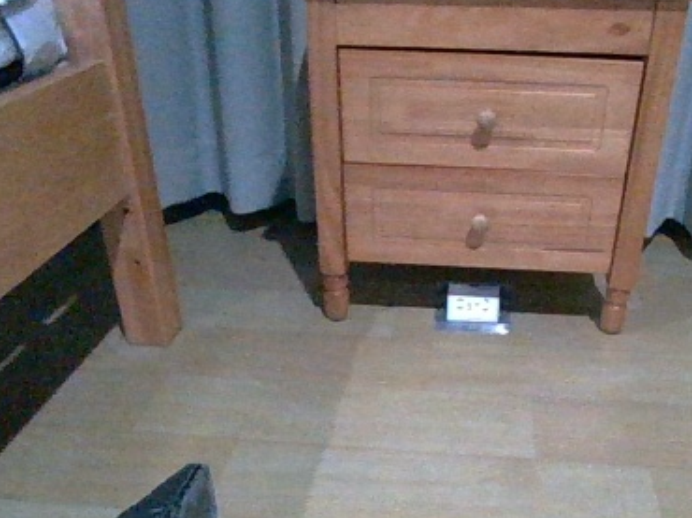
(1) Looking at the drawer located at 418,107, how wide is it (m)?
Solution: about 0.135m
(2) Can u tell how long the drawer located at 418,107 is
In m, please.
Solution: about 0.367m
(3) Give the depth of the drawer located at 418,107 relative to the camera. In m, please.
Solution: about 0.935m
